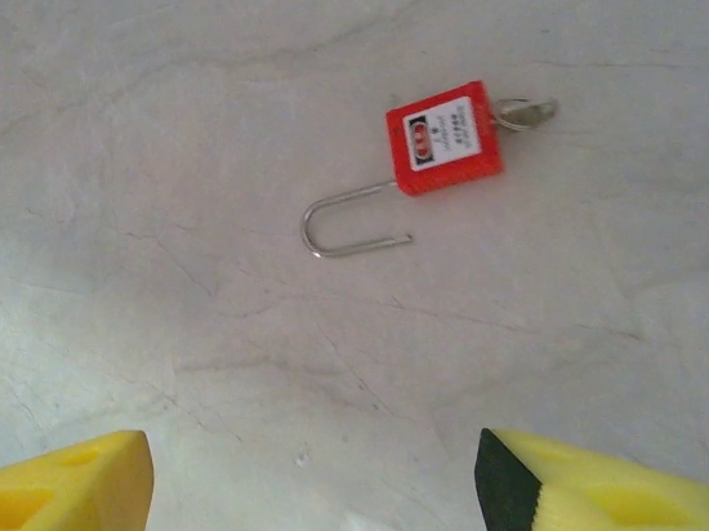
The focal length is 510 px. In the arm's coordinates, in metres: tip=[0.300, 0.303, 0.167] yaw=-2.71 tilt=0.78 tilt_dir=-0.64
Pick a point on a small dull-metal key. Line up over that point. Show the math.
Small dull-metal key: pixel (527, 114)
Going straight down, the gripper lands at: (458, 406)
Offset right in the picture: about 0.042 m
Offset up in the picture: about 0.128 m
Picture right, in the arm's axes = (cos(yaw), sin(yaw)) = (cos(-2.71), sin(-2.71)) = (-0.908, -0.418)
Picture up, in the arm's axes = (-sin(yaw), cos(yaw)) = (0.418, -0.908)
Move = offset right * picture right + offset up * picture up = 0.042 * (-0.908, -0.418) + 0.128 * (0.418, -0.908) = (0.015, -0.134) m
New position = tip + move = (0.300, 0.303) + (0.015, -0.134) = (0.315, 0.169) m
Distance to move = sqrt(0.015^2 + (-0.134)^2) = 0.135 m
Already lined up (within 0.02 m)? 0.135 >= 0.02, so no
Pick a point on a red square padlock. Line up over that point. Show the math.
Red square padlock: pixel (444, 137)
Going straight down, the gripper lands at: (458, 406)
Offset right in the picture: about 0.007 m, ignoring height (the point only appears left of the landing spot because of the viewpoint)
Offset up in the picture: about 0.117 m
Picture right, in the arm's axes = (cos(yaw), sin(yaw)) = (cos(-2.71), sin(-2.71)) = (-0.908, -0.418)
Picture up, in the arm's axes = (-sin(yaw), cos(yaw)) = (0.418, -0.908)
Move = offset right * picture right + offset up * picture up = 0.007 * (-0.908, -0.418) + 0.117 * (0.418, -0.908) = (0.043, -0.109) m
New position = tip + move = (0.300, 0.303) + (0.043, -0.109) = (0.343, 0.194) m
Distance to move = sqrt(0.043^2 + (-0.109)^2) = 0.117 m
Already lined up (within 0.02 m)? 0.117 >= 0.02, so no
